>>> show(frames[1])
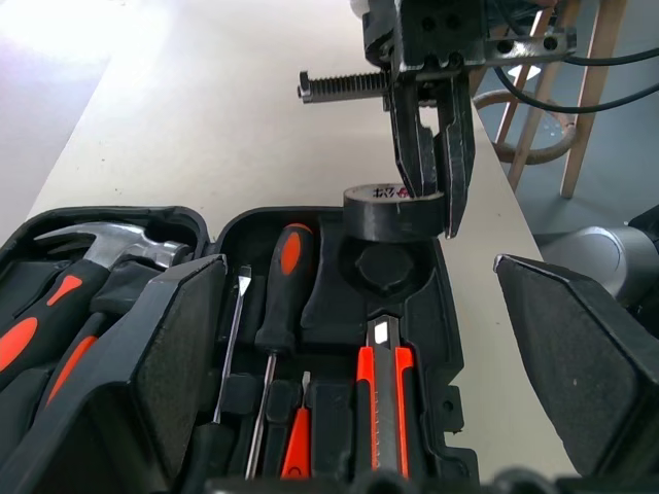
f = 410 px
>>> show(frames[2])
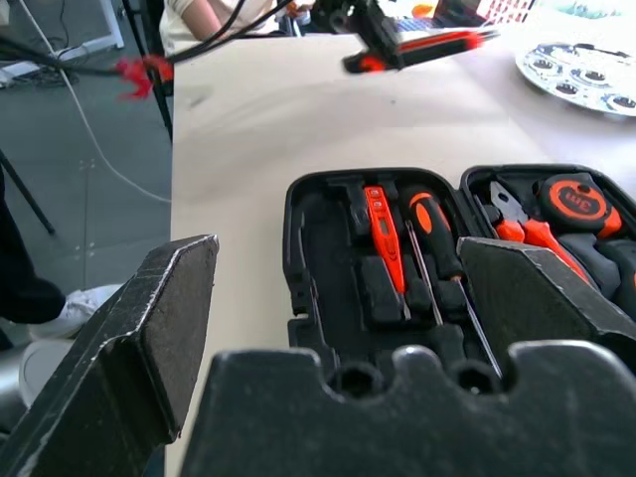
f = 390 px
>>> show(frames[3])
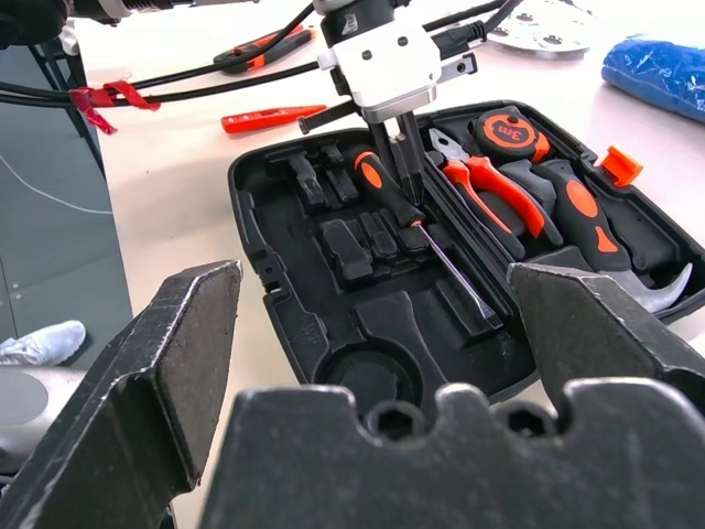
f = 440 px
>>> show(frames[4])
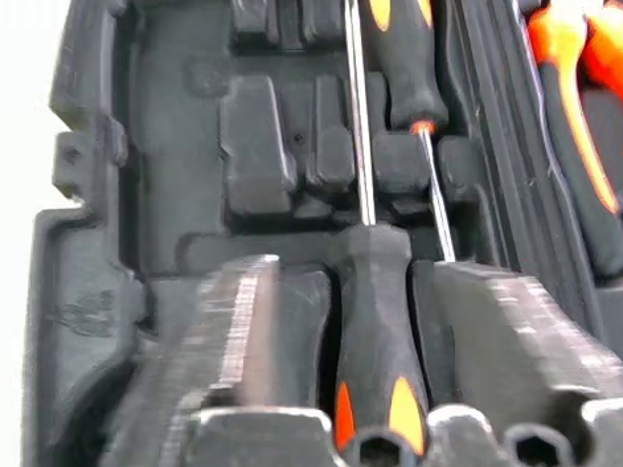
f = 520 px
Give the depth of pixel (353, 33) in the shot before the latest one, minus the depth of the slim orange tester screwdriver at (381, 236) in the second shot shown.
-4.8 centimetres

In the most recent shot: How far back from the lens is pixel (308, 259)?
16.6 centimetres

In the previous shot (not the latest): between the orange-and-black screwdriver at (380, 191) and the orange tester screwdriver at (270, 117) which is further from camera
the orange tester screwdriver

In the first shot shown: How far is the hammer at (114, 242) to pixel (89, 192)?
7.5 centimetres

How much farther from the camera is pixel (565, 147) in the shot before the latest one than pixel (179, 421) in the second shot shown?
28.8 centimetres

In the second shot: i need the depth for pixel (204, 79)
48.2 centimetres

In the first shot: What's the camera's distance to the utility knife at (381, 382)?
19.5 centimetres

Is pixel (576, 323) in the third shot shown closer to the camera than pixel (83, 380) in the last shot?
yes

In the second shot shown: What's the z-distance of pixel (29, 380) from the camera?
33.0 centimetres

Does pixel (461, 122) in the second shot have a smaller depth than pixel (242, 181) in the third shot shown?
no

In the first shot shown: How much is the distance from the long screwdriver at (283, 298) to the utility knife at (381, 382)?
6.8 centimetres

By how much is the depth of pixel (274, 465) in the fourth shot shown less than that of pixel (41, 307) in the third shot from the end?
94.7 centimetres

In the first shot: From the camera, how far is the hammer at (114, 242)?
25.2 centimetres

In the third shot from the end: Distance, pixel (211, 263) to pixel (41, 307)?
113.5 centimetres

